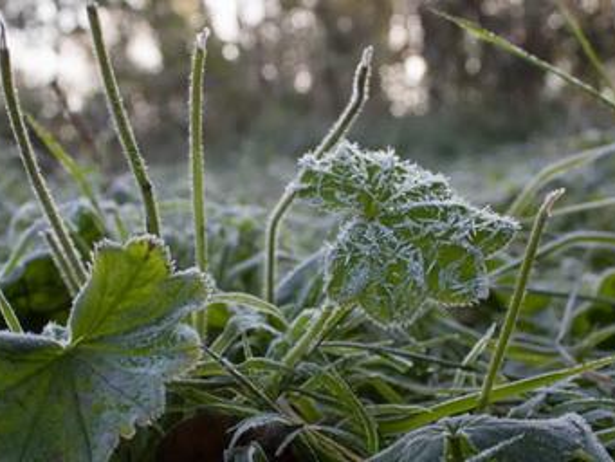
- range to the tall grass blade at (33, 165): 0.311 metres
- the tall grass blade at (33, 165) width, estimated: 0.003 metres
